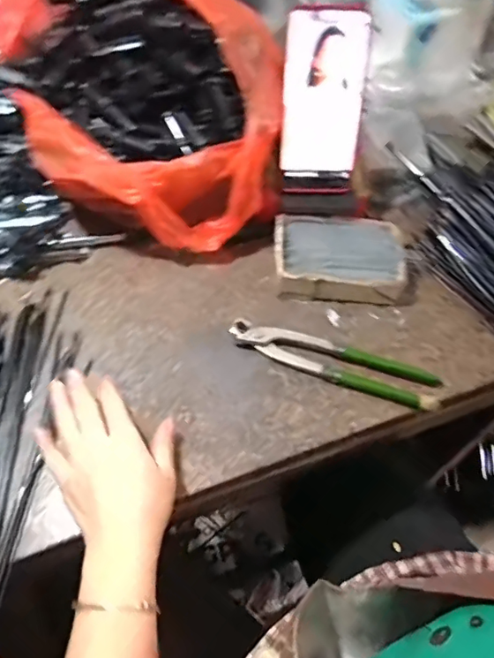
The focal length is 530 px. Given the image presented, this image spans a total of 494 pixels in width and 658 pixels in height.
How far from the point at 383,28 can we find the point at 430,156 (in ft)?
0.744

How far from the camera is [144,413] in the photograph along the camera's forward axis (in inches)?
18.51

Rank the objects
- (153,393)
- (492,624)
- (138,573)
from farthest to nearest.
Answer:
(153,393) → (138,573) → (492,624)

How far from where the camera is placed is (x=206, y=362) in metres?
0.503

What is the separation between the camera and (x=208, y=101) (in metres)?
0.523

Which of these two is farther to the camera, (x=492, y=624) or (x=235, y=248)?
(x=235, y=248)

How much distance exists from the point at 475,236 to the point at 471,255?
0.80 inches

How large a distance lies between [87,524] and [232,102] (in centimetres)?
39.9

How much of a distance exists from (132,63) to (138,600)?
481 mm

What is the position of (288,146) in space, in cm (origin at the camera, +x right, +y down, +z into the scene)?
(4.1, -18.2, 53.3)

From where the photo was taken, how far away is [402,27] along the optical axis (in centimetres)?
71.3

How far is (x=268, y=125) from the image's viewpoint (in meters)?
0.494

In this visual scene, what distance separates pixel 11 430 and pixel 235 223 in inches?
11.46

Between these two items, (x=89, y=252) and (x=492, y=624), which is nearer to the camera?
(x=492, y=624)

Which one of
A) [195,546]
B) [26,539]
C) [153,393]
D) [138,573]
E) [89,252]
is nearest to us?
[138,573]

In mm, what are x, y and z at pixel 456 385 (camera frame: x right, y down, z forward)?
(200, 54, 508)

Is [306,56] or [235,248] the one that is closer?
[306,56]

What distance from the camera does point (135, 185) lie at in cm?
49.4

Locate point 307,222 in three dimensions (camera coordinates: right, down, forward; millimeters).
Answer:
(64, -114, 570)

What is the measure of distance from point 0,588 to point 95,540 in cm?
10.1

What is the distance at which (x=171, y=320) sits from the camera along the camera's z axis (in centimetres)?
52.9

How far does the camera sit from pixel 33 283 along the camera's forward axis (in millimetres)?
539

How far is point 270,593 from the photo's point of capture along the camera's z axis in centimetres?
110.7
